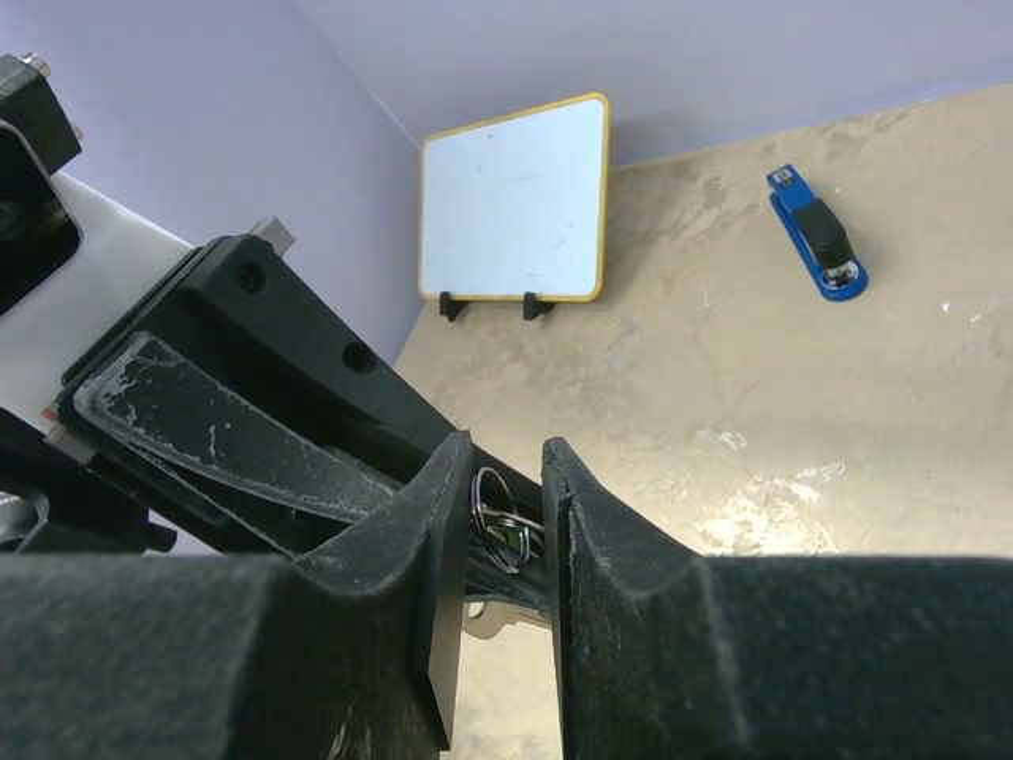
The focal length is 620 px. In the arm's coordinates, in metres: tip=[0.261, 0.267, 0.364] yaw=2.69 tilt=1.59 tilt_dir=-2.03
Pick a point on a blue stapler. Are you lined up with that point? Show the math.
Blue stapler: at (819, 235)
Spot straight below the gripper: (855, 721)
Offset right in the image ~ 0.096 m (measured in the arm's xy plane; from this camera angle, the point appears left of the landing spot)
Offset up in the image ~ 0.320 m
Image right, in the arm's axes = (cos(yaw), sin(yaw)) = (cos(2.69), sin(2.69)) = (-0.900, 0.436)
Image up, in the arm's axes = (-sin(yaw), cos(yaw)) = (-0.436, -0.900)
Move = offset right * image right + offset up * image up = 0.096 * (-0.900, 0.436) + 0.320 * (-0.436, -0.900) = (-0.226, -0.246) m
New position = tip + move = (0.261, 0.267) + (-0.226, -0.246) = (0.035, 0.021) m
Length of the move = sqrt((-0.226)**2 + (-0.246)**2) = 0.334 m
Lined up (within 0.02 m)? 0.334 >= 0.02, so no
